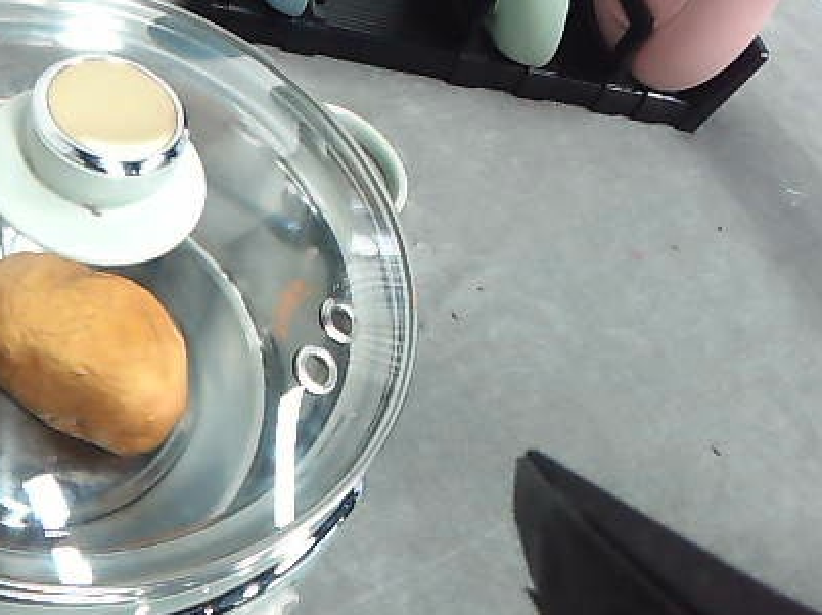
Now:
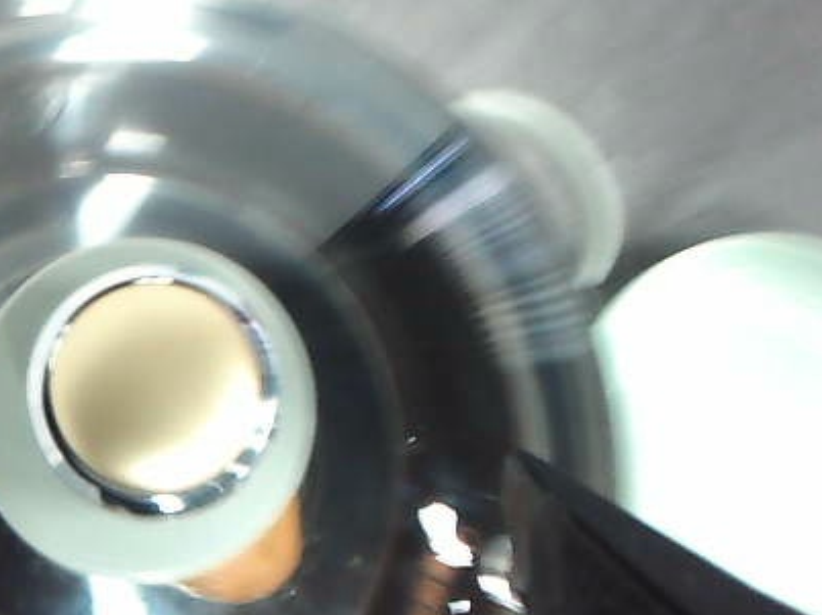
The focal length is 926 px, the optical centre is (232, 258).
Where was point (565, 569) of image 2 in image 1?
on the gripper
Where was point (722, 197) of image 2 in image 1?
[504, 272]
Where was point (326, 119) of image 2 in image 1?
[212, 94]
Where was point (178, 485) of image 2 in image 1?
[127, 158]
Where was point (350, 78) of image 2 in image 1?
[229, 65]
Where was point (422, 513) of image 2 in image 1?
[282, 408]
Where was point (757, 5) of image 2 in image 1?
[518, 154]
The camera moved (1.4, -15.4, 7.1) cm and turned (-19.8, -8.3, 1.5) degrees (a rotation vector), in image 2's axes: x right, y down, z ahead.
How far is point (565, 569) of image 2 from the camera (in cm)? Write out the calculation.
Same point in image 1: it moves with the camera, so can't triangulate
Depth ≈ 10.5 cm
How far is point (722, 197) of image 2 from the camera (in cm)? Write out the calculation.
Same point in image 1: (504, 272)
Lens distortion: small
Without the rotation = (504, 272) rotated by (19.8, 8.3, -1.5) degrees = (676, -79)
Disparity in y = -79 - 197 = -276 px
Pixels from centre = -79 - 258 = -337 px
Depth = (focal length * move down - pixels from centre * move ahead) / disparity = (926 * (-15.4) - (-337) * 7.1) / (-276) = (-14260.4 - (-2392.7)) / (-276) = -11867.7 / (-276) = 43.0 cm
